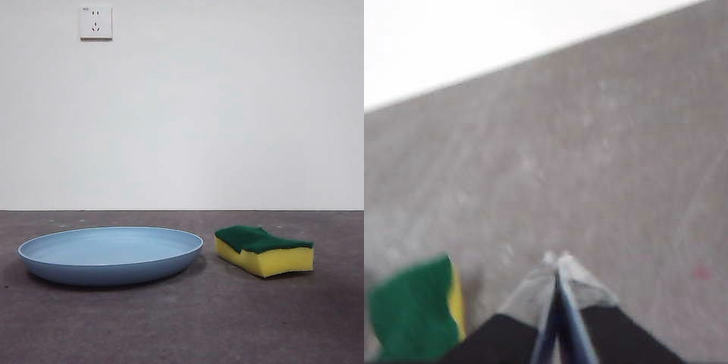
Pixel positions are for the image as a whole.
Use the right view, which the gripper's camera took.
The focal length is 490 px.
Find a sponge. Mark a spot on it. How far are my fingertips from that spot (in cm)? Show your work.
Where the fingertips would meet: at (557, 268), depth ≈ 13.4 cm
Sponge: at (417, 307), depth ≈ 33.4 cm
Ahead = object depth - fingertip depth = 33.4 - 13.4 = 20.0 cm
Right of the fingertips ≈ -9.5 cm
Down from the fingertips ≈ 6.5 cm
Distance = √(ahead² + right² + down²) = √(20.0² + (-9.5)² + 6.5²) = 23.1 cm
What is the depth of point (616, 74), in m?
0.617
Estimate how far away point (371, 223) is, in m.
0.532
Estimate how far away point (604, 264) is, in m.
0.351
